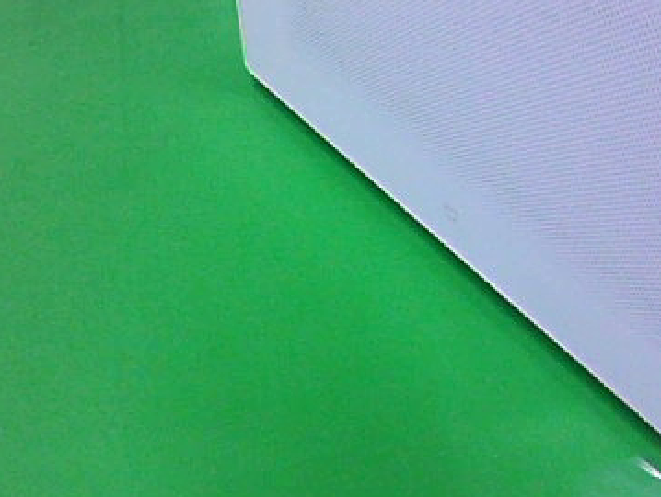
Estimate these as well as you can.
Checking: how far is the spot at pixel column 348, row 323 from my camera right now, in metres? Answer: Approx. 0.436 m
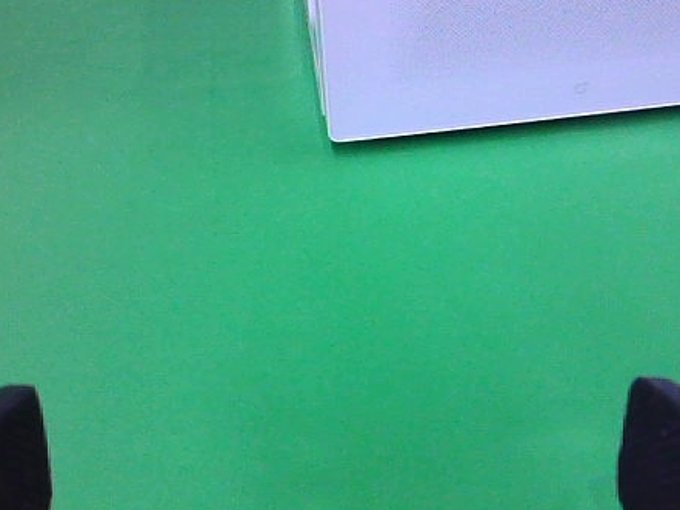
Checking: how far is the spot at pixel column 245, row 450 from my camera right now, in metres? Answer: Approx. 0.394 m
